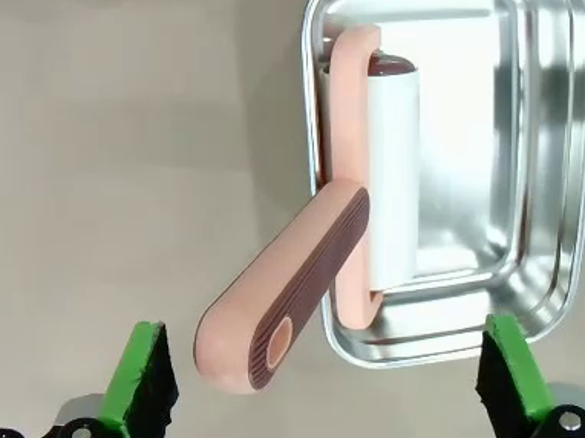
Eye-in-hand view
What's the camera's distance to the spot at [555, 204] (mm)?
258
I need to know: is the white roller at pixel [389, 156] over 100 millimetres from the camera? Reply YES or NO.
YES
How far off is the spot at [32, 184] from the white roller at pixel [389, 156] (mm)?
183
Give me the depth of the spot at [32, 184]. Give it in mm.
271
